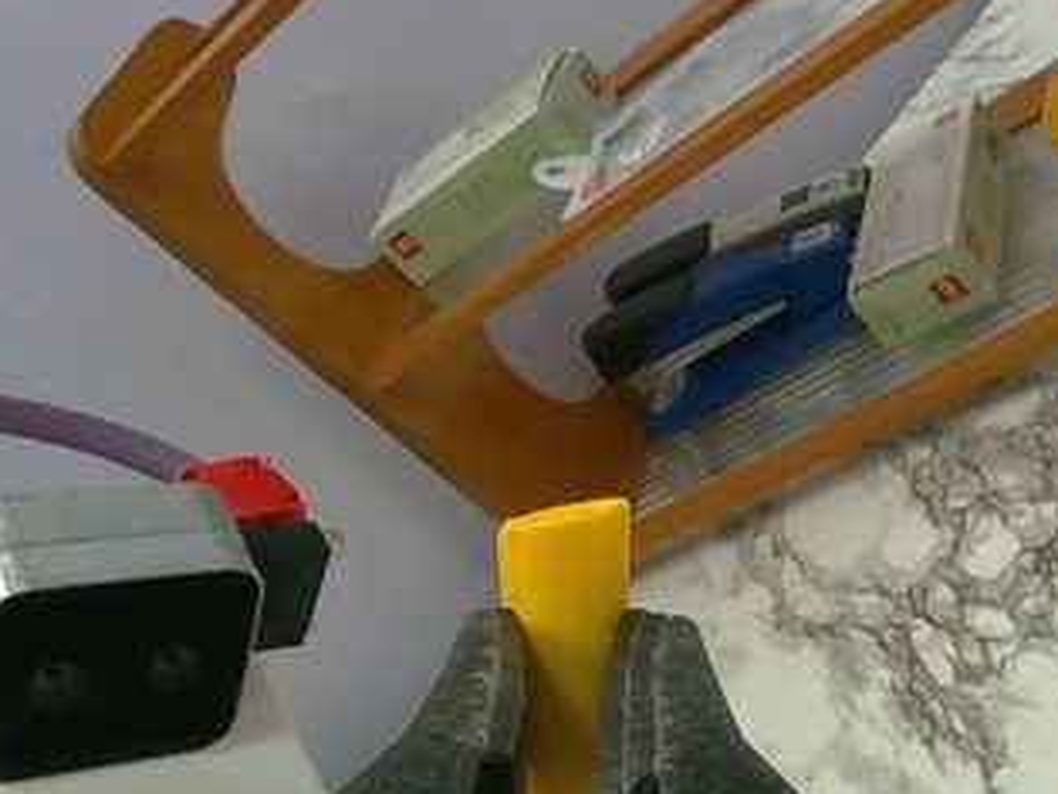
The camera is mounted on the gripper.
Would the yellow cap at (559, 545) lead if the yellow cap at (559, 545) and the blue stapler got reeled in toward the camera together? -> Yes.
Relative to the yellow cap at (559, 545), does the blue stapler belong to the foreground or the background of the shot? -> The background.
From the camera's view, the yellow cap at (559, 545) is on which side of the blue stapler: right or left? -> Left.
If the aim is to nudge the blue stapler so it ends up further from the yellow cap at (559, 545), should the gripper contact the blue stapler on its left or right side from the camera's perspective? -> Left.
